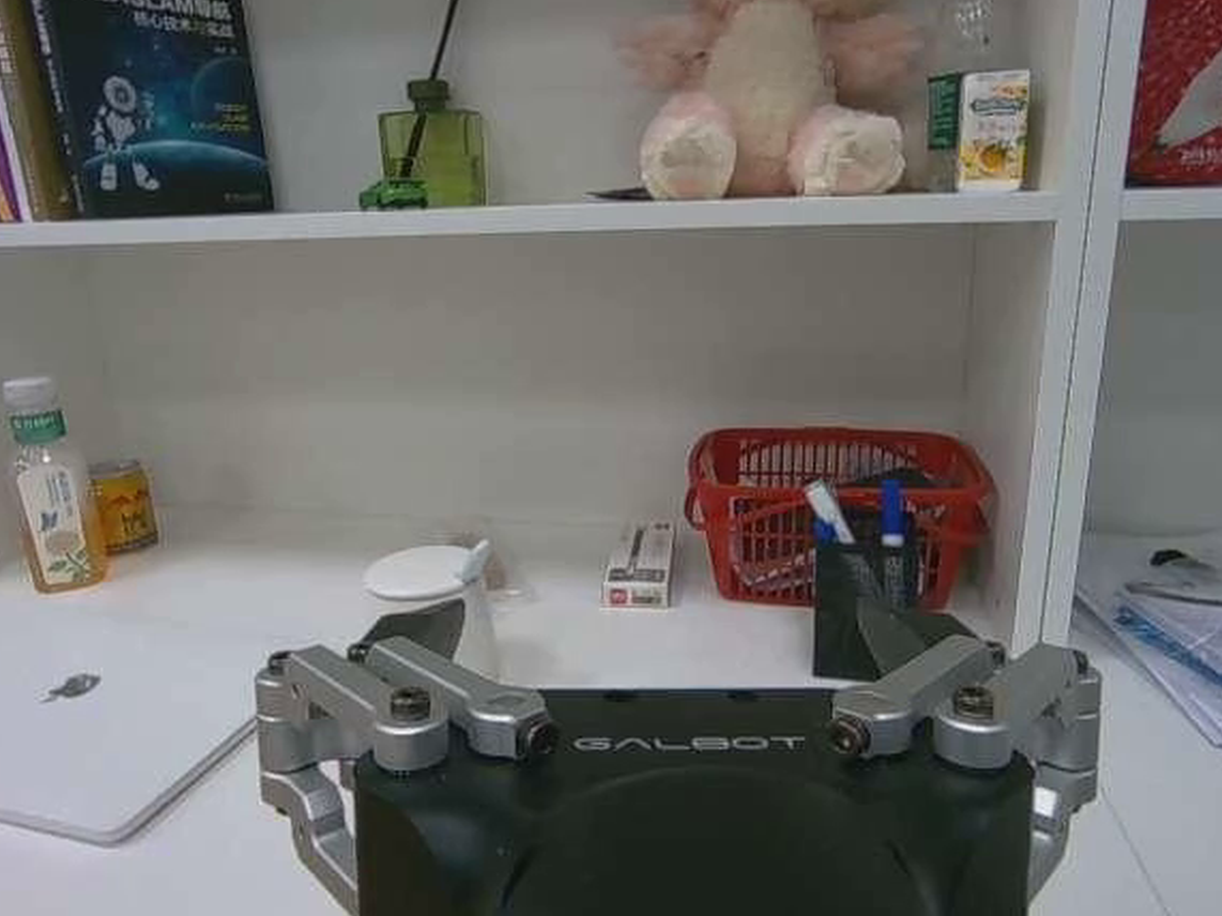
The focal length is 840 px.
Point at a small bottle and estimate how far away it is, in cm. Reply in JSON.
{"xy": [63, 529], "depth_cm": 78.5}
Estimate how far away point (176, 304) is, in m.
0.94
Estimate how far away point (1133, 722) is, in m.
0.56
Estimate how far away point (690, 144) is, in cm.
59.4
